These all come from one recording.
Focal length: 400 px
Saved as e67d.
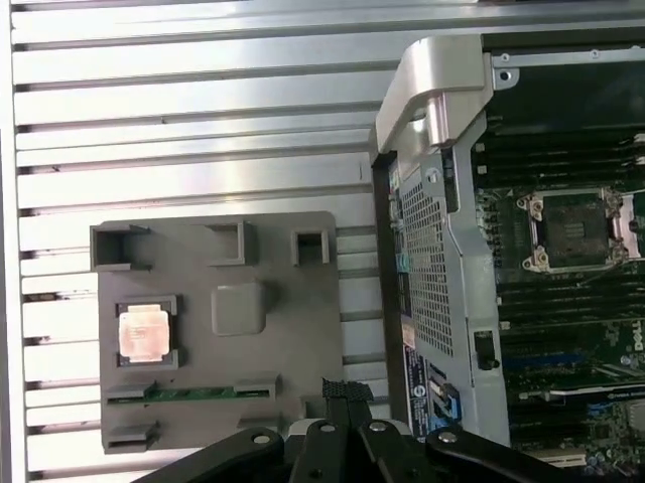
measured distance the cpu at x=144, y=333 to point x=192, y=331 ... 40 mm
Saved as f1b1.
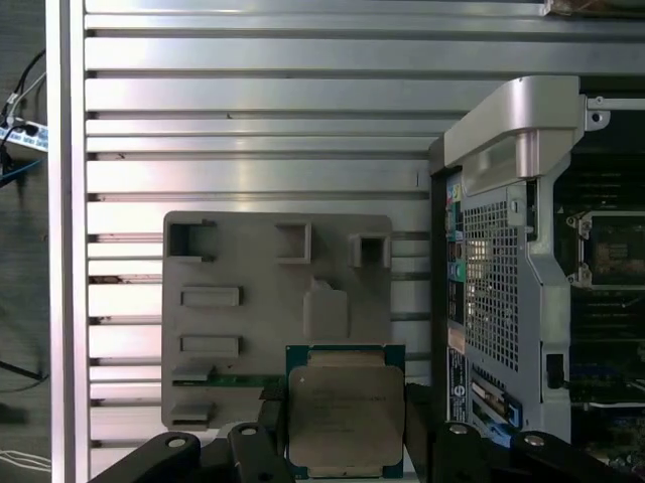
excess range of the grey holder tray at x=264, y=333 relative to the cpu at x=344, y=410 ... 233 mm
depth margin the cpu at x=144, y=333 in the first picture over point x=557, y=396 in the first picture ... 57 mm
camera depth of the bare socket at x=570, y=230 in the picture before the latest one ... 361 mm
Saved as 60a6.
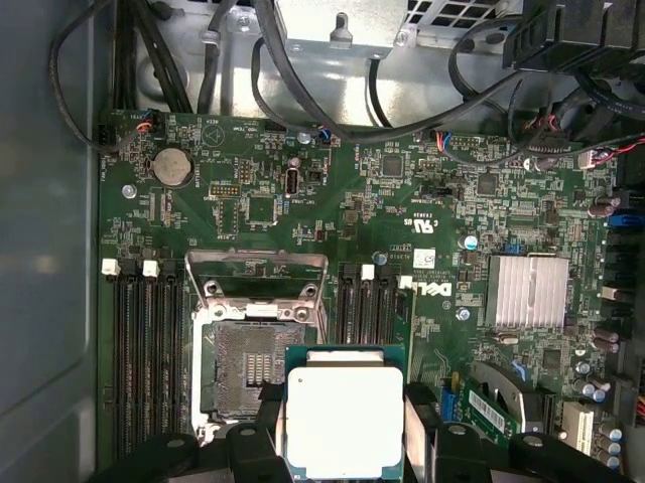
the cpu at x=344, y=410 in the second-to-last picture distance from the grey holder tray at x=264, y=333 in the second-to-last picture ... 242 mm
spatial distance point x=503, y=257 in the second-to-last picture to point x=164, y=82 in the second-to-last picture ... 341 mm
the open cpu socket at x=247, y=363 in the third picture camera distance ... 232 mm
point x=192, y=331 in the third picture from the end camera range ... 359 mm
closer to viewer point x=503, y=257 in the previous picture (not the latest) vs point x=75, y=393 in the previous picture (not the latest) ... point x=503, y=257 in the previous picture (not the latest)
